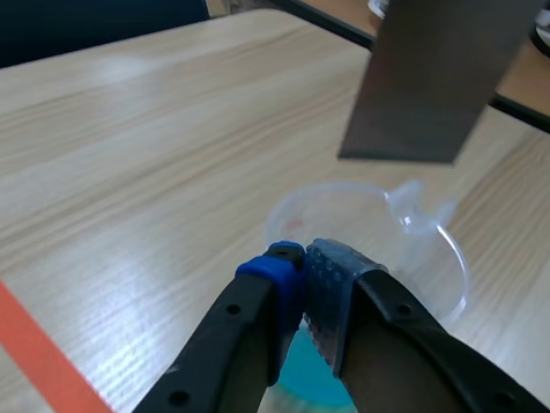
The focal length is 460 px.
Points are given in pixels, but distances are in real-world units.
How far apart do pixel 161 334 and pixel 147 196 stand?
121 mm

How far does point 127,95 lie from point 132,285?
0.229m

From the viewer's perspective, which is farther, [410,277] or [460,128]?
[410,277]

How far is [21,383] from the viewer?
8.59 inches

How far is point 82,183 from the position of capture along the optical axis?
1.102 ft

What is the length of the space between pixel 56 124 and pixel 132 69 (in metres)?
0.120

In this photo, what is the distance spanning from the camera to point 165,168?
0.365 m

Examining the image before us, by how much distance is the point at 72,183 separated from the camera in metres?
0.334

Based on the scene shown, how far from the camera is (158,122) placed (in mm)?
411

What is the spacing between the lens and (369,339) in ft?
0.317

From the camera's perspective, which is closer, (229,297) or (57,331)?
(229,297)

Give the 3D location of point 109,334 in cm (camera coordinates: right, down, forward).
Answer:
(-9.2, 7.2, 24.6)

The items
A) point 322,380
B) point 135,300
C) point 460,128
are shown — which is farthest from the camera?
point 135,300

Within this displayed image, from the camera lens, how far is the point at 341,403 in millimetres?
230

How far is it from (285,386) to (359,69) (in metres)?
0.433

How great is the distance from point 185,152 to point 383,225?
20.0cm

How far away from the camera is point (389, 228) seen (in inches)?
9.65

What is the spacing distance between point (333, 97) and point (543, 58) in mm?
409

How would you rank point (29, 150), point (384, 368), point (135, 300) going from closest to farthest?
point (384, 368) → point (135, 300) → point (29, 150)

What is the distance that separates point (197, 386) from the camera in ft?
0.228

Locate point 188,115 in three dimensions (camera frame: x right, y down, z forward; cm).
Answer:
(-8.0, -8.4, 42.8)

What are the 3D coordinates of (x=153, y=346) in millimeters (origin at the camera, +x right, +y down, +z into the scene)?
(-67, 77, 245)

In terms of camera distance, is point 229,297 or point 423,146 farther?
point 423,146
